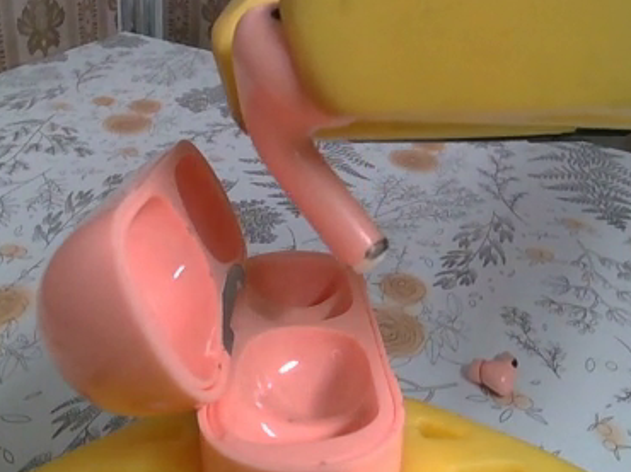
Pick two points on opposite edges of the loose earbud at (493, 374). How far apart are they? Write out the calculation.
Real span ≈ 2.6 cm
Edge pixels: (464, 371), (516, 378)
Span in pixels = sqrt((516 - 464)^2 + (378 - 371)^2) = 52 px
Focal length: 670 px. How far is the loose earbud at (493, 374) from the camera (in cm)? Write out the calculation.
Depth = focal length * real span / span in pixels = 670 * 2.6 / 52 = 33.5 cm
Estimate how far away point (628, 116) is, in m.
0.062
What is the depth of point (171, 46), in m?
0.746
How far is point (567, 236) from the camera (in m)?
0.453
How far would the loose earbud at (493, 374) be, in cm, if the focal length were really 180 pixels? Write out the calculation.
Depth = focal length * real span / span in pixels = 180 * 2.6 / 52 = 9.0 cm
